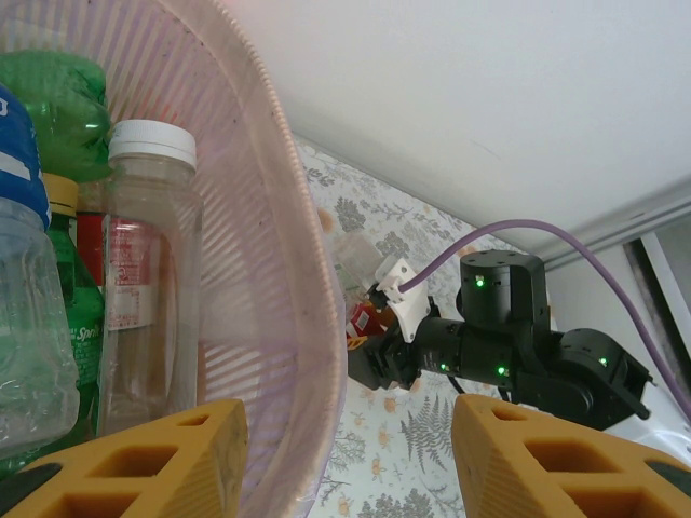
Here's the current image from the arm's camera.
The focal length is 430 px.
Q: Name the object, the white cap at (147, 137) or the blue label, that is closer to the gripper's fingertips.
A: blue label
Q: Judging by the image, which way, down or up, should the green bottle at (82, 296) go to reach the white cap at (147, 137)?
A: up
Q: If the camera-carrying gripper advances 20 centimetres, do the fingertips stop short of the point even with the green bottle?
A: nope
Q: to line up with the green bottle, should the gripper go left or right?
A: left
